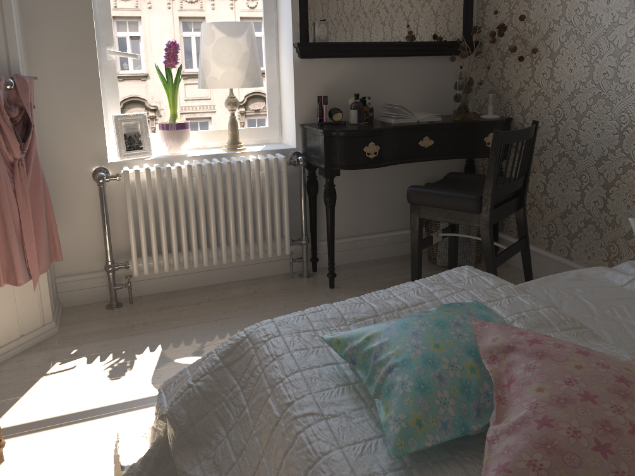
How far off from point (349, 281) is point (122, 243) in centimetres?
117

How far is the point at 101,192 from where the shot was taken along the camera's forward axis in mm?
2575

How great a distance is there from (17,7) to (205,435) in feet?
6.41

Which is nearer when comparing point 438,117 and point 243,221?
point 243,221

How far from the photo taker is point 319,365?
47.1 inches

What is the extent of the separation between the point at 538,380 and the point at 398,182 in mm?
2457

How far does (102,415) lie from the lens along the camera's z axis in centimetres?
192

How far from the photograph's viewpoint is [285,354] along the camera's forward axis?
49.2 inches

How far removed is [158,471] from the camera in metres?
1.38

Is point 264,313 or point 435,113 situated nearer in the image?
point 264,313

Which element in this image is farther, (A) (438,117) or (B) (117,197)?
(A) (438,117)

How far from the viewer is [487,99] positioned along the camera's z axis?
315 cm

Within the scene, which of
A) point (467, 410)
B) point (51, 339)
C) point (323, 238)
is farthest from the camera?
point (323, 238)

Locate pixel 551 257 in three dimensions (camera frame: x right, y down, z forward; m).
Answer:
(1.18, 0.10, 2.85)

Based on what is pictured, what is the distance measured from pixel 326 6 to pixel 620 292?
1993 mm

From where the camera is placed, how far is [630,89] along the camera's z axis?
7.47ft

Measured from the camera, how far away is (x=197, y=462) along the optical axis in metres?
1.27

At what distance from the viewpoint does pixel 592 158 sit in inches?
99.2

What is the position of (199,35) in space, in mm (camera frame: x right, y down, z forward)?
(-625, -1075, 2867)

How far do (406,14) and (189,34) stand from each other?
3.89 feet

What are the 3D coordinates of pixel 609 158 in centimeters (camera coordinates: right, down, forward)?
(129, -35, 244)

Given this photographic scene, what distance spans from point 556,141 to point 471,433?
83.7 inches

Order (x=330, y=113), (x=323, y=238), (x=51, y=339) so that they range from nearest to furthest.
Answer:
(x=51, y=339) < (x=330, y=113) < (x=323, y=238)
